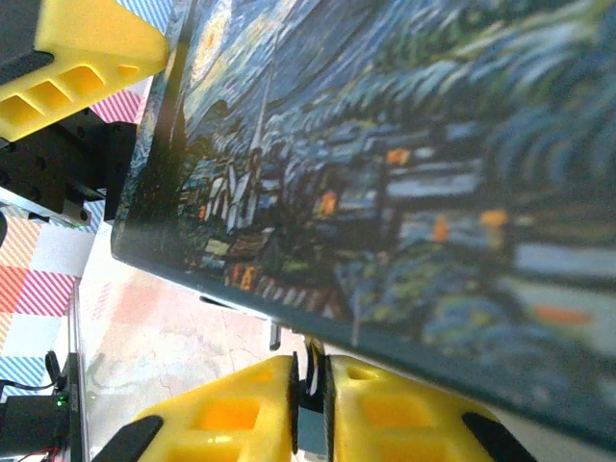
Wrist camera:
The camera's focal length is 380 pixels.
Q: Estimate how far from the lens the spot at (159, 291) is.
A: Approximately 12.2 inches
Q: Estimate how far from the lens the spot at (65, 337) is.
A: Approximately 24.5 inches
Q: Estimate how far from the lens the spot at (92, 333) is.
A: Approximately 18.4 inches
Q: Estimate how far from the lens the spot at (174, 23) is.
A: Approximately 5.3 inches
